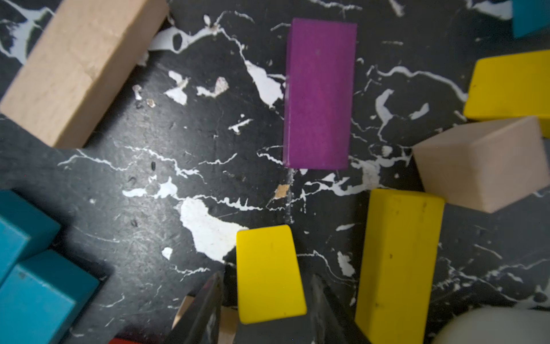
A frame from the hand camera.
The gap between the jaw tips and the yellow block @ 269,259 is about 1.7 centimeters.
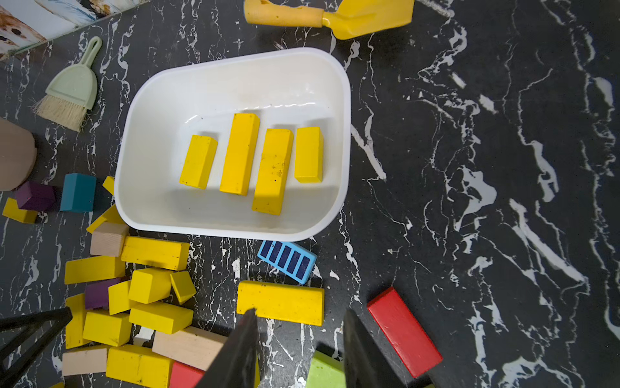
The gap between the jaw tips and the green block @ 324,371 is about 14.2 centimeters.
